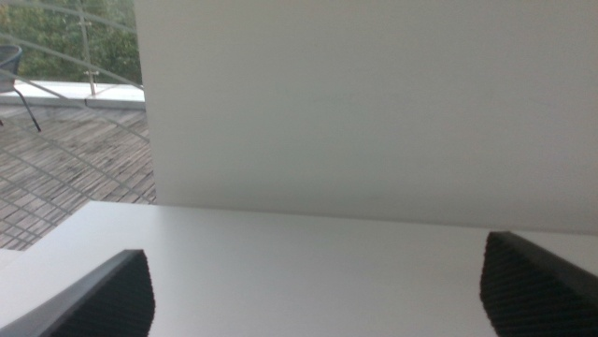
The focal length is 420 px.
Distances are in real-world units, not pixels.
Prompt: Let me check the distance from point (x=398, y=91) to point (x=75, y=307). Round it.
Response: 21 in

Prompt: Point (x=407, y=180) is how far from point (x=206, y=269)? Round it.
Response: 12 in

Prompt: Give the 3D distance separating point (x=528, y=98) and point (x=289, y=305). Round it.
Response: 16 in

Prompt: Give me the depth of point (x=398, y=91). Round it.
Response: 23 in

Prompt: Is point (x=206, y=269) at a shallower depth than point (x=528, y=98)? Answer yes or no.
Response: yes

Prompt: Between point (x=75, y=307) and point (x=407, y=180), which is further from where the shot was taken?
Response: point (x=407, y=180)

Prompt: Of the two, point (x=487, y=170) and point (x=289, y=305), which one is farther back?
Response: point (x=487, y=170)

